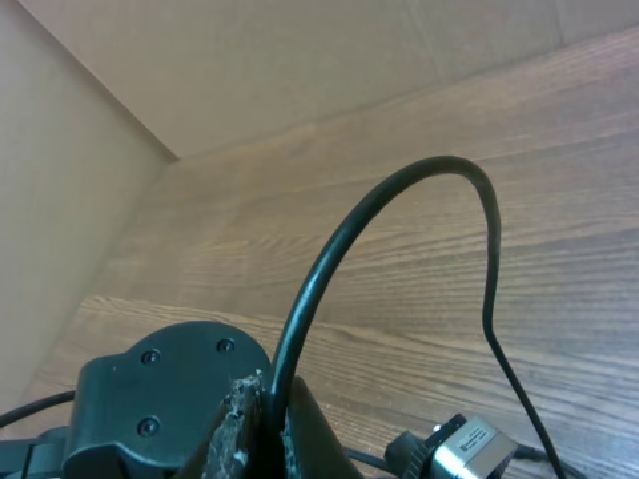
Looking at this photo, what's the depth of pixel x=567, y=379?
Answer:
329 mm.
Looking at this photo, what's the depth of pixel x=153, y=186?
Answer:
1048 mm.
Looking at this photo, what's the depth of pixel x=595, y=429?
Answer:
304 mm.
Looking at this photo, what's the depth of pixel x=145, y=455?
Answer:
122 mm.
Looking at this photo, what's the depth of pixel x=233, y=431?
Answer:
66 mm.
